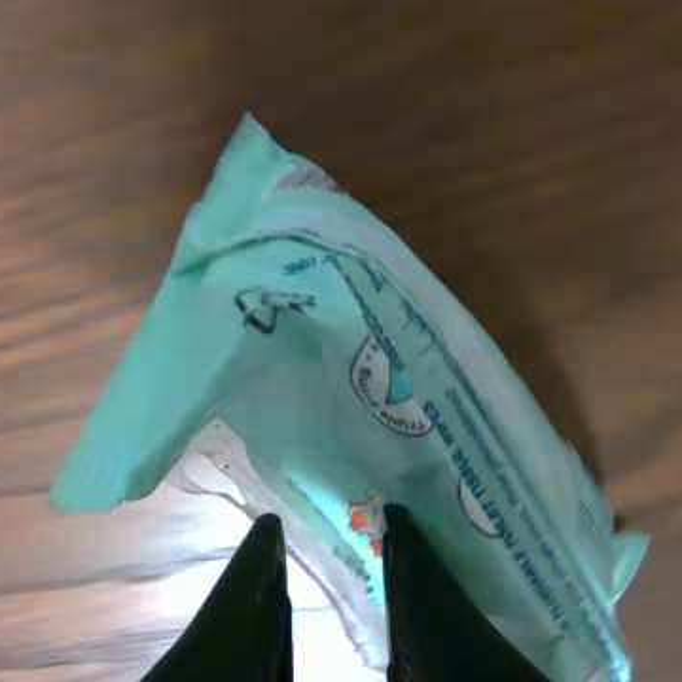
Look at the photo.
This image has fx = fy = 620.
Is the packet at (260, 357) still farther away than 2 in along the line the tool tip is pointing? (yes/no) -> no
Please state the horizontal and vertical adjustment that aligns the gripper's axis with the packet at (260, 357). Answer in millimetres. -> left 10 mm; up 21 mm
